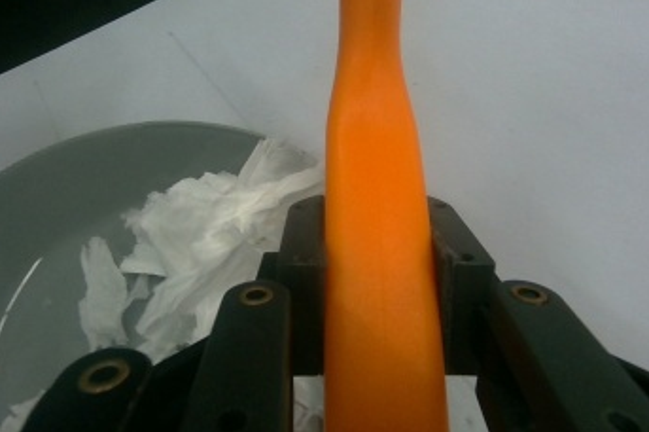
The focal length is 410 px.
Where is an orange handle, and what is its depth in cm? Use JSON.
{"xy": [385, 372], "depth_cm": 7.3}
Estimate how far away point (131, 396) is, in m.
0.054
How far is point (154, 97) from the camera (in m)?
0.243
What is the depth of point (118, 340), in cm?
16.7
